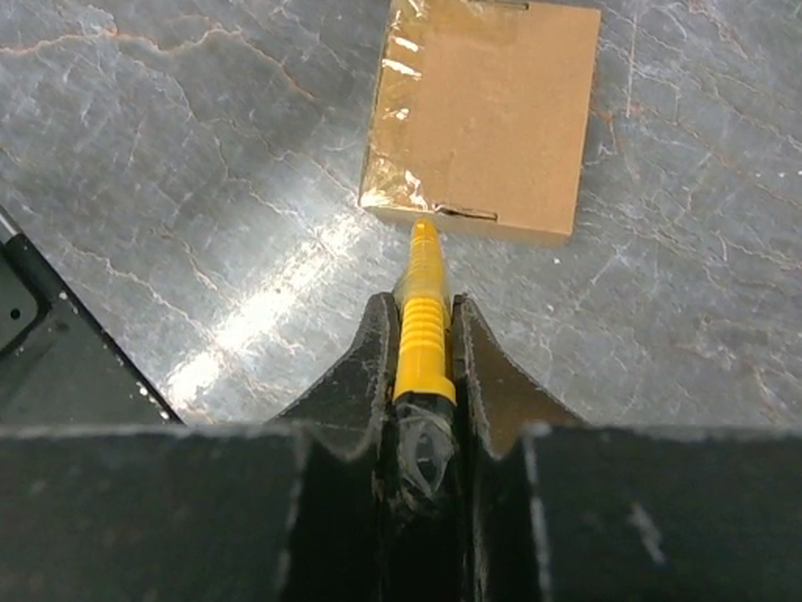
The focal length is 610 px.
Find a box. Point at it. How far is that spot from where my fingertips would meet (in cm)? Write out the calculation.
Where the fingertips would meet: at (428, 312), depth ≈ 14.9 cm
Box: at (479, 116), depth ≈ 29.1 cm
Forward = object depth - fingertip depth = 29.1 - 14.9 = 14.2 cm
Right of the fingertips ≈ 2.2 cm
Down from the fingertips ≈ -7.6 cm
Distance = √(forward² + right² + down²) = √(14.2² + 2.2² + (-7.6)²) = 16.3 cm
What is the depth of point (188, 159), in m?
0.363
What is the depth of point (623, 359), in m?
0.335
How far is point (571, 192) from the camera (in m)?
0.285
